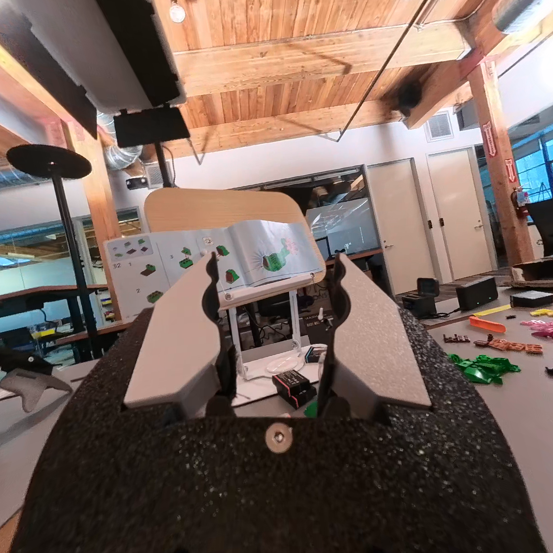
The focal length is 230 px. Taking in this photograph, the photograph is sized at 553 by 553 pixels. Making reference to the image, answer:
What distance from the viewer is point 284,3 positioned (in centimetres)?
229.2

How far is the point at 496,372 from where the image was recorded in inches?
11.34

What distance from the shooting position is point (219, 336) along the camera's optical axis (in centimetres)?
7.8

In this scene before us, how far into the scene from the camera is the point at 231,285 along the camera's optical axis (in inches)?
15.33

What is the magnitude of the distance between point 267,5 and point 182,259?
10.662ft

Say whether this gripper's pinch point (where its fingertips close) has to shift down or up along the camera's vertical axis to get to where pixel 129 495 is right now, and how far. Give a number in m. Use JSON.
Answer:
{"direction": "down", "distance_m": 0.055}

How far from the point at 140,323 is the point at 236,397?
34.3 cm

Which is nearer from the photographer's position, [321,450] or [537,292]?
[321,450]

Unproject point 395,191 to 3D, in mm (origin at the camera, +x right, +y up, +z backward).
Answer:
(2198, 1567, -4271)

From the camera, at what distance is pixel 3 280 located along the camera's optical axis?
11.927ft

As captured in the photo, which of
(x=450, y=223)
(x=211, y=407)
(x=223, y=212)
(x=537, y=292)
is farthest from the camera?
(x=450, y=223)

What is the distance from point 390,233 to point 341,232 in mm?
930

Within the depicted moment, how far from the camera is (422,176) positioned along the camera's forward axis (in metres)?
4.265

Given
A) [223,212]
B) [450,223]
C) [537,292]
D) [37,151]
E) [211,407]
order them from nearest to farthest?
1. [211,407]
2. [223,212]
3. [537,292]
4. [37,151]
5. [450,223]

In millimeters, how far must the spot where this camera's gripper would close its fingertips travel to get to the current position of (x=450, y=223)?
5436

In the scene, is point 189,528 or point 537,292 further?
point 537,292

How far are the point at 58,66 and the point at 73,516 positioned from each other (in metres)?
0.683

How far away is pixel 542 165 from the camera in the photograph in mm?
4483

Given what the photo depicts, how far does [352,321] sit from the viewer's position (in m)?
0.084

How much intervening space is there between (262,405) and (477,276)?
18.000 ft

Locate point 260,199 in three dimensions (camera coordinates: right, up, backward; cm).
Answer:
(-3.5, 17.1, -51.4)

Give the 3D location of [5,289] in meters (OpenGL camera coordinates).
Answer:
(-4.190, -0.207, -3.589)

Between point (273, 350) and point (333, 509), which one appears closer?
point (333, 509)

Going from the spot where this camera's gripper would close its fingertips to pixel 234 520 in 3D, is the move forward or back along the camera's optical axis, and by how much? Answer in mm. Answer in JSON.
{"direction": "back", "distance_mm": 113}

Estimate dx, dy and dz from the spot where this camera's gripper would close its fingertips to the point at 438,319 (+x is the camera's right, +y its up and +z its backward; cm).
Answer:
(37.6, -11.5, -38.7)

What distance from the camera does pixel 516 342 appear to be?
0.362 meters

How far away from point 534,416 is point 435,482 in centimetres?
29.3
